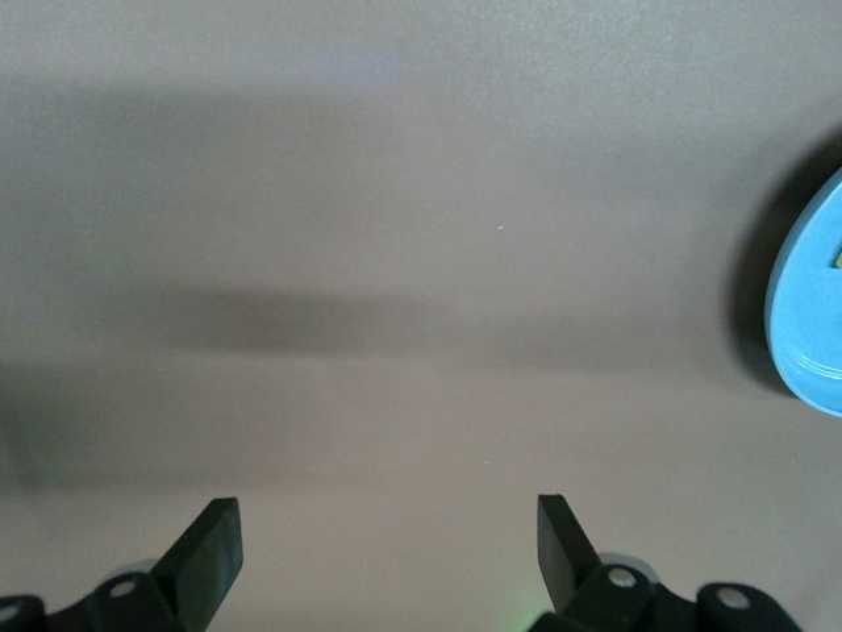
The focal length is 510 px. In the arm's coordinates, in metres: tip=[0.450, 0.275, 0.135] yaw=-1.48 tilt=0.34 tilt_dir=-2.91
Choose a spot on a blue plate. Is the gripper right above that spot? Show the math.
Blue plate: pixel (809, 316)
Where the gripper would land: (389, 317)
Offset right in the image ≈ 0.251 m
Offset up in the image ≈ -0.007 m
Image right, in the arm's axes = (cos(yaw), sin(yaw)) = (cos(-1.48), sin(-1.48)) = (0.091, -0.996)
Image up, in the arm's axes = (-sin(yaw), cos(yaw)) = (0.996, 0.091)
Move = offset right * image right + offset up * image up = 0.251 * (0.091, -0.996) + (-0.007) * (0.996, 0.091) = (0.016, -0.251) m
Goal = tip + move = (0.450, 0.275) + (0.016, -0.251) = (0.466, 0.024) m
Distance to move = sqrt(0.016^2 + (-0.251)^2) = 0.252 m
Lined up (within 0.02 m)? 0.252 >= 0.02, so no
